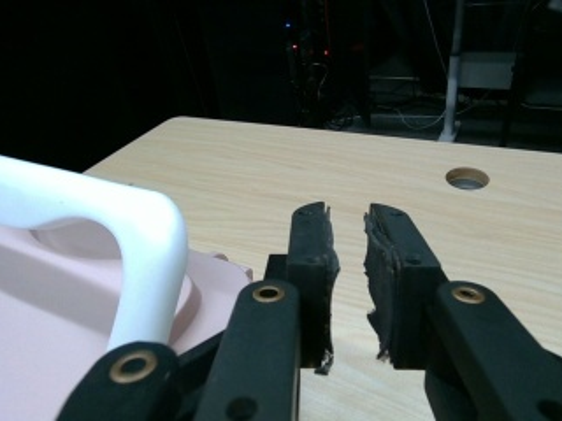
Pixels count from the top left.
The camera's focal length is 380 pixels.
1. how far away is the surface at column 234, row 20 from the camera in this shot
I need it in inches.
The camera is 59.0 in from the surface at column 234, row 20.
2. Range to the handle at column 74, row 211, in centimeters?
Estimated at 14.0 cm.
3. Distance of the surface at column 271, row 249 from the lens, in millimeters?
The depth is 401 mm.
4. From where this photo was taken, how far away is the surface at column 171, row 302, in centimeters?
Estimated at 10.3 cm.
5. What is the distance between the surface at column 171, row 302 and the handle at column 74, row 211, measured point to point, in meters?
About 0.062 m.
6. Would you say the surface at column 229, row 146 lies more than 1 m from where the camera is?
No.
